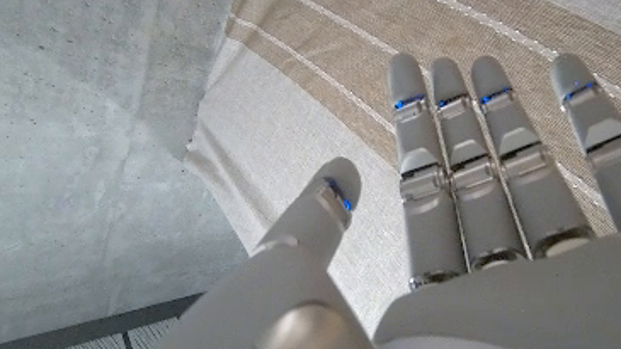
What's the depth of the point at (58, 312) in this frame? roughly 143 centimetres
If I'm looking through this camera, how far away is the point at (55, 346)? roughly 142 centimetres
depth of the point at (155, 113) roughly 123 centimetres
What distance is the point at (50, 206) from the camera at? roughly 125 centimetres
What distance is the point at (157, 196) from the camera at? roughly 137 centimetres
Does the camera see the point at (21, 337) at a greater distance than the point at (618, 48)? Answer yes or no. yes
